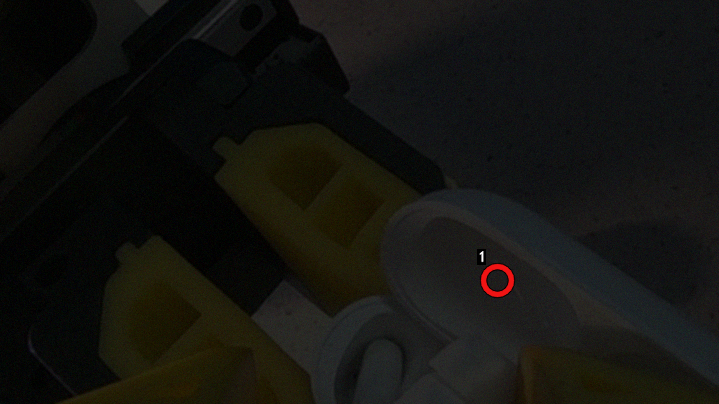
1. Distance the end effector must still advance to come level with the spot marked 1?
0.4 inches
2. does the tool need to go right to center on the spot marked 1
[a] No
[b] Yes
[b]
